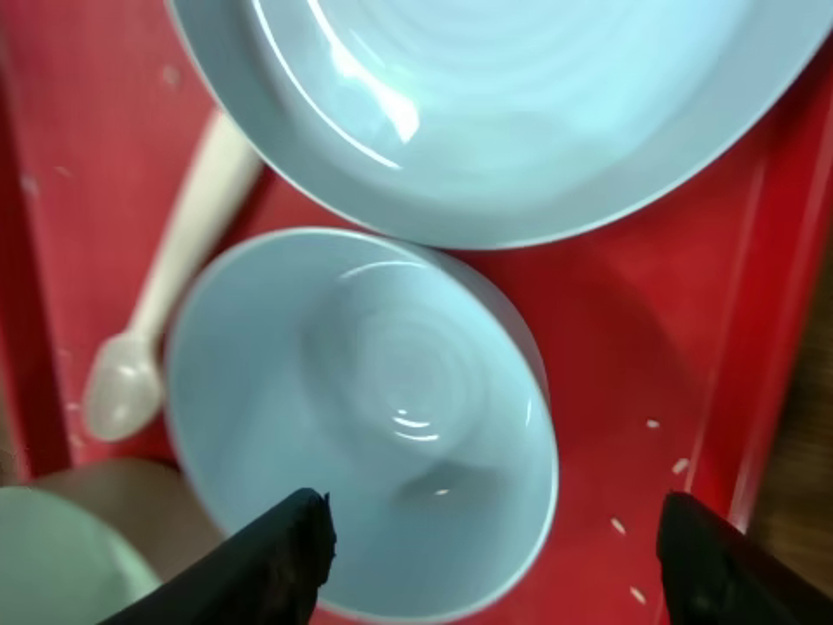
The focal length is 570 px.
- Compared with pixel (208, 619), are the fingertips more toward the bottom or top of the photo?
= top
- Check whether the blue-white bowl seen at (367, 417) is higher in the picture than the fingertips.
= yes
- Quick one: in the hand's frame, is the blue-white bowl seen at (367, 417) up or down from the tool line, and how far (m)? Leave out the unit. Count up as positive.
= -0.045
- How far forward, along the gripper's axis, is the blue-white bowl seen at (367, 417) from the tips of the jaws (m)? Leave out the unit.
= 0.092
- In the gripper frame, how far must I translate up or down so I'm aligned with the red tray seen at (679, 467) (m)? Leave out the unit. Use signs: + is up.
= -0.046
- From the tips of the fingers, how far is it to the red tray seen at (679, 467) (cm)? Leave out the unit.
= 10.0
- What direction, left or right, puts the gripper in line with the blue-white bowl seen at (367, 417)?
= left
